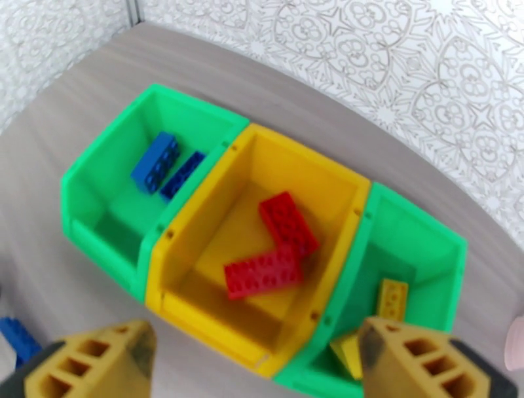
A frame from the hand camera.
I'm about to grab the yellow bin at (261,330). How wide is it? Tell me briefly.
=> The width of the yellow bin at (261,330) is 4.8 in.
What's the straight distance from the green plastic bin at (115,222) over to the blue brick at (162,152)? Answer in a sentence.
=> The blue brick at (162,152) lies at a distance from the green plastic bin at (115,222) of about 3.6 in.
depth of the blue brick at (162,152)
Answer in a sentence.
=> The z-distance from the camera to the blue brick at (162,152) is 10.7 in.
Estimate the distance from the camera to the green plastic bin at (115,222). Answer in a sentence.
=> The distance from the camera to the green plastic bin at (115,222) is 10.4 in.
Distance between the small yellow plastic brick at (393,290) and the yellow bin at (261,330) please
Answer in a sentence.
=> The actual distance between the small yellow plastic brick at (393,290) and the yellow bin at (261,330) is close to 5.4 in.
